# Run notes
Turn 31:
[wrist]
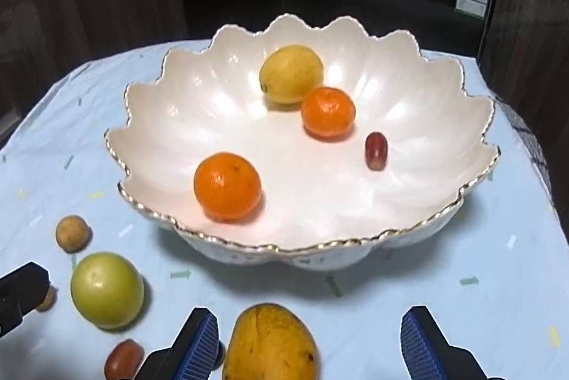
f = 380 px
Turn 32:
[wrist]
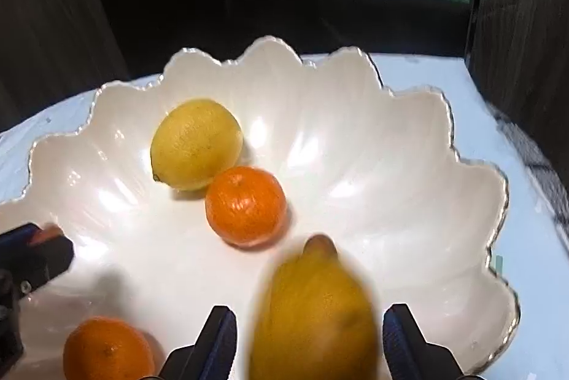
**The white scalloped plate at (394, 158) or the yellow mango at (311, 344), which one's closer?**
the yellow mango

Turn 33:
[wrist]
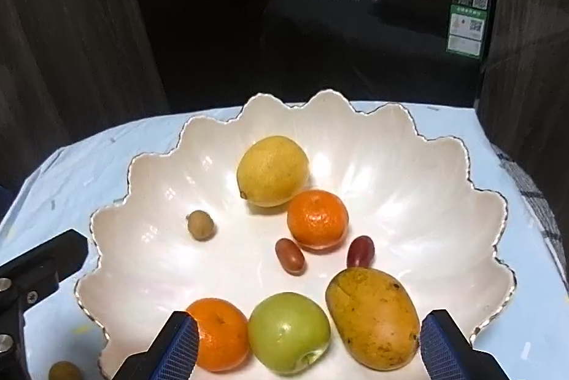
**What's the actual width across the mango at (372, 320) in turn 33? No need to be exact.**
5cm

